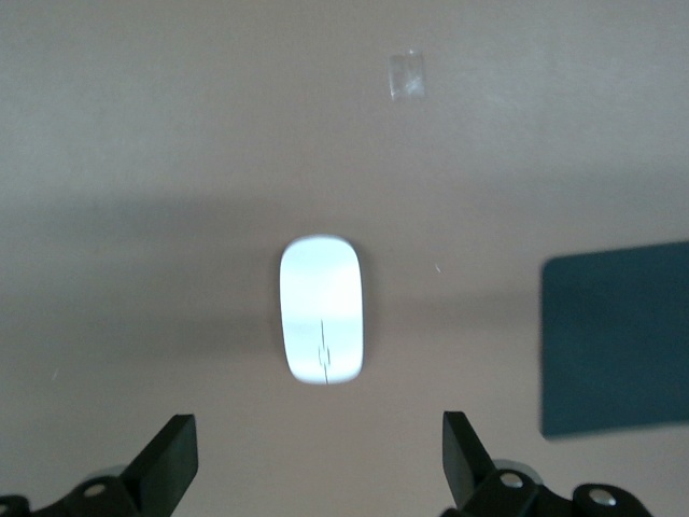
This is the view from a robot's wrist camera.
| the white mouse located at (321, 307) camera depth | 32cm |
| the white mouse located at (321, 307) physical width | 6cm |
